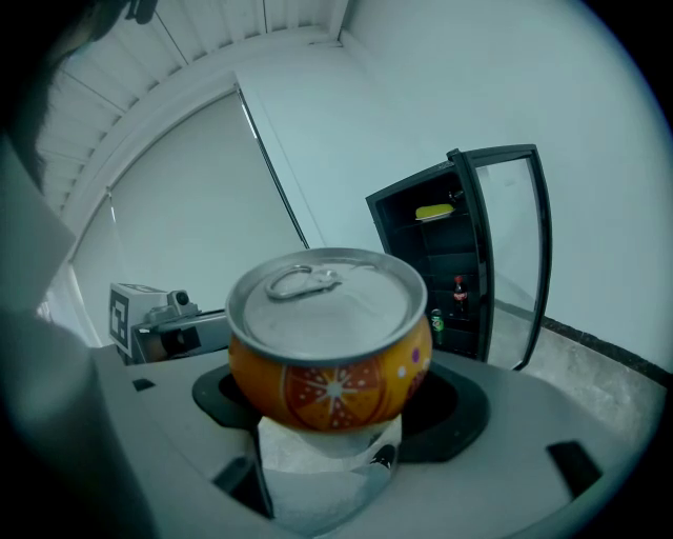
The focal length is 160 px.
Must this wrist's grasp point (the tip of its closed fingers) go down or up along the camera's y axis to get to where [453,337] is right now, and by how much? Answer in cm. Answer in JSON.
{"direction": "down", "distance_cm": 33.4}

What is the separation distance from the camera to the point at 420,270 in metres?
0.778

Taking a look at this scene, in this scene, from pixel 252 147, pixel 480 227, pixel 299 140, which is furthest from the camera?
pixel 252 147

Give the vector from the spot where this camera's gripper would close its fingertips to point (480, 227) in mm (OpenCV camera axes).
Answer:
(380, -158, 221)

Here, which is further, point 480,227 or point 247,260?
point 247,260

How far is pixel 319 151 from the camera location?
87.8cm

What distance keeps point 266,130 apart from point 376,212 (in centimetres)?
95.4

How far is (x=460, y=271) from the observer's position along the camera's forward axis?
68.1 cm

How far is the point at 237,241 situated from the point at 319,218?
694mm

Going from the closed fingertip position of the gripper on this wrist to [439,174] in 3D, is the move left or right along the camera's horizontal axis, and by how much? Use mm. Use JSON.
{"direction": "right", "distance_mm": 304}

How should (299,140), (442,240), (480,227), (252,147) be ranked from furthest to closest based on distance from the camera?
(252,147) > (299,140) > (442,240) > (480,227)

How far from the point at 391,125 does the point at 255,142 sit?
1.066m

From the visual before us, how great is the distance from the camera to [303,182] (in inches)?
35.83

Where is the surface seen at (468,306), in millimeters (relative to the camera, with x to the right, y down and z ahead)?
(581, 173, 578)

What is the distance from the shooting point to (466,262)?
2.096 ft

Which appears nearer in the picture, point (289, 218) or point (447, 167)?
point (447, 167)

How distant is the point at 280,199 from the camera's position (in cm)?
113.7

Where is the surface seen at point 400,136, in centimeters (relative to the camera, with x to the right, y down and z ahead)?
(45.3, -95.2, 91.4)

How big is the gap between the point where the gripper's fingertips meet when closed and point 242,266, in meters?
1.292

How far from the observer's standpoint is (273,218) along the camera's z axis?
1152 mm

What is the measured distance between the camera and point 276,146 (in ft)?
2.755

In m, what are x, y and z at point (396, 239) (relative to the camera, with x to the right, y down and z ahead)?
(0.259, -0.124, 0.663)

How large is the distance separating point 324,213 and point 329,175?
0.247 metres

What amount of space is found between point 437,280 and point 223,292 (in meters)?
1.559

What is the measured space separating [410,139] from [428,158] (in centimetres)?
19.5

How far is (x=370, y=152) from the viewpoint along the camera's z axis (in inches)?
36.06

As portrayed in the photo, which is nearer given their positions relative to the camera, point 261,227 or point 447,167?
point 447,167
